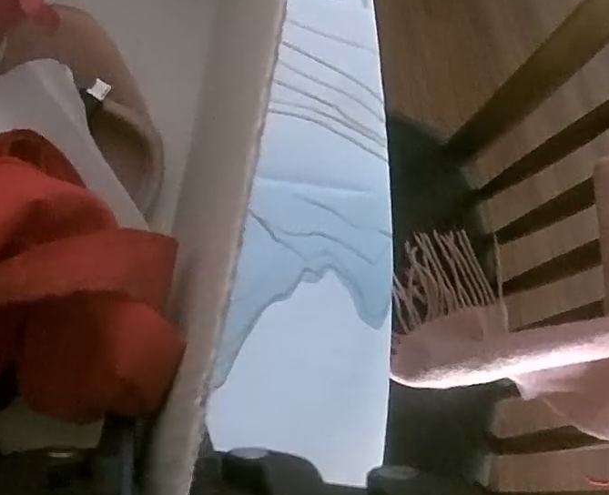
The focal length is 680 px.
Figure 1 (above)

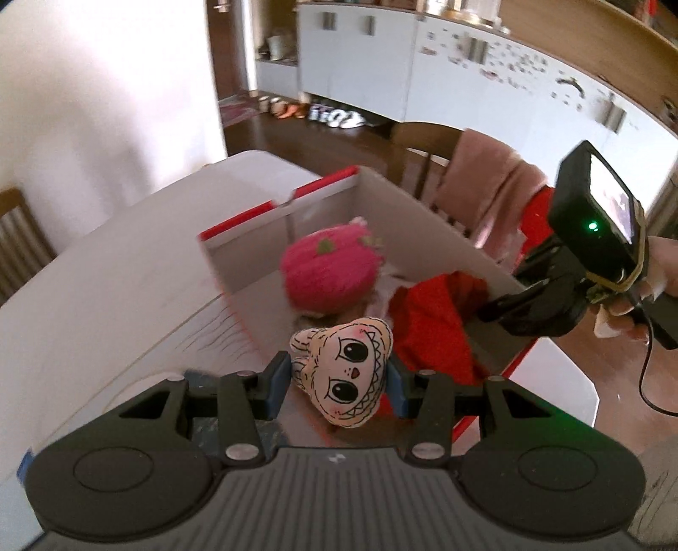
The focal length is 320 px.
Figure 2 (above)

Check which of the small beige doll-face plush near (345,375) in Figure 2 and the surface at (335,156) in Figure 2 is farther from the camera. surface at (335,156) in Figure 2
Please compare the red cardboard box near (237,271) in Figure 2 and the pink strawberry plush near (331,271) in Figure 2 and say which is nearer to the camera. pink strawberry plush
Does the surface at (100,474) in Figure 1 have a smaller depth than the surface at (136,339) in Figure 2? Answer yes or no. Yes.
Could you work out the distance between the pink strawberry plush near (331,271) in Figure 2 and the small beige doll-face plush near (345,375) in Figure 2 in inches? 5.6
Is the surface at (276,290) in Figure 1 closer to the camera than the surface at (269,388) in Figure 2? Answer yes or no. No.
